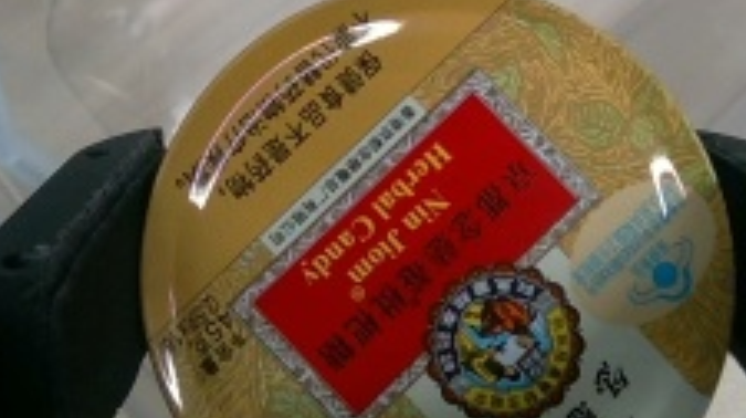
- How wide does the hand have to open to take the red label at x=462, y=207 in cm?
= 1.3
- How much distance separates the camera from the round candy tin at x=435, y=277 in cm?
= 7.8
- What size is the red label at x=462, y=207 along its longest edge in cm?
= 3.3
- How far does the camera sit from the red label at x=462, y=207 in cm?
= 7.9
